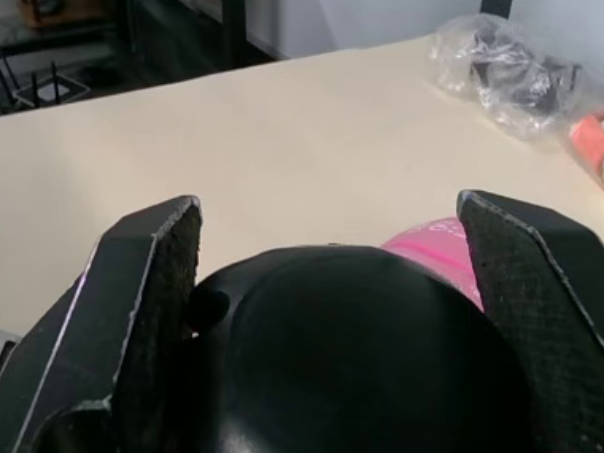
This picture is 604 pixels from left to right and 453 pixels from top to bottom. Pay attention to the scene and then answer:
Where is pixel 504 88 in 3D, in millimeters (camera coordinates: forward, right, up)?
(746, 243, 167)

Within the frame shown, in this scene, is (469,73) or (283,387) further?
(469,73)

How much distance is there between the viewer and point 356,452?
2.58 inches

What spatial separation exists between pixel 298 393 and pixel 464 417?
19mm

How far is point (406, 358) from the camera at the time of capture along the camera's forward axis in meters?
0.074

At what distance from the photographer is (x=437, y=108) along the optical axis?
787 mm

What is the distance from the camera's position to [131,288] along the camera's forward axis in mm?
67

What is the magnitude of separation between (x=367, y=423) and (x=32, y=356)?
35 millimetres

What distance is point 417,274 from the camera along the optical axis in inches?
3.36

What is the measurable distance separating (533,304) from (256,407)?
35mm

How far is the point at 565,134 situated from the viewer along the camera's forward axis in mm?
703

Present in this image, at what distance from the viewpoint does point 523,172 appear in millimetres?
673

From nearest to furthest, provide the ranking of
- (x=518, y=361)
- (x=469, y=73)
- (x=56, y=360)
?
(x=56, y=360)
(x=518, y=361)
(x=469, y=73)

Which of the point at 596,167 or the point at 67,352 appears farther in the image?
the point at 596,167

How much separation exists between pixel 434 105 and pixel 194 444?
0.767m

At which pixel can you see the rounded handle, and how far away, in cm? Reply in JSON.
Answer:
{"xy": [356, 410], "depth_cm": 6.8}

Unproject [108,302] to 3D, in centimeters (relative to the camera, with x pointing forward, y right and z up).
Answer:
(6.6, -2.1, -0.8)

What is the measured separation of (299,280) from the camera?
0.080m
